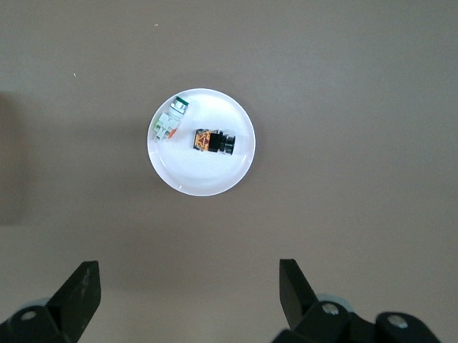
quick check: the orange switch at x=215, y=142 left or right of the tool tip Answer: Right
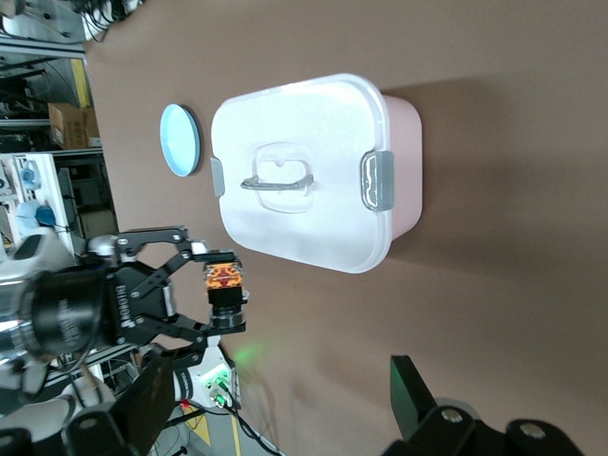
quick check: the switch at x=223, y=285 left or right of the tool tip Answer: Left
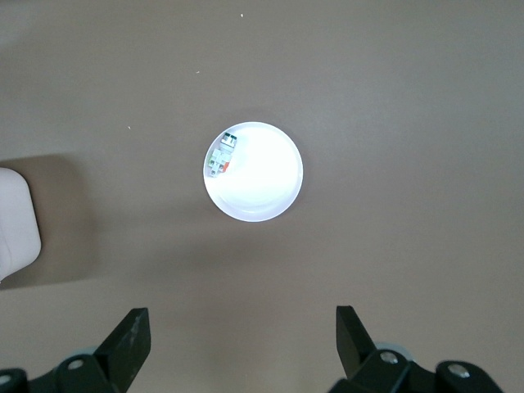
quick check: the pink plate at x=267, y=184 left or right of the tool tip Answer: Right
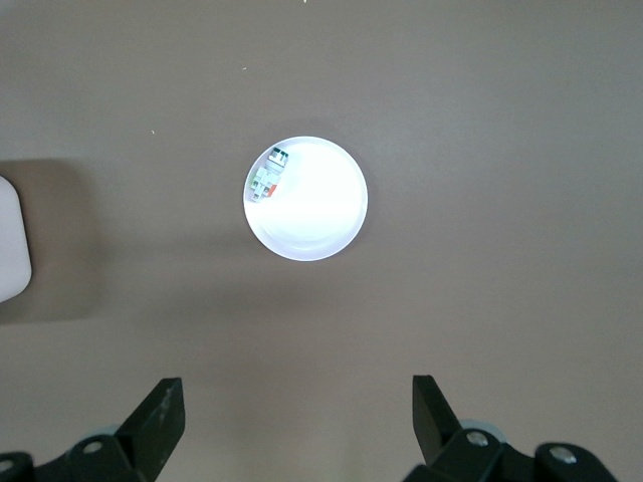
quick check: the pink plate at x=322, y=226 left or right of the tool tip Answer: Right
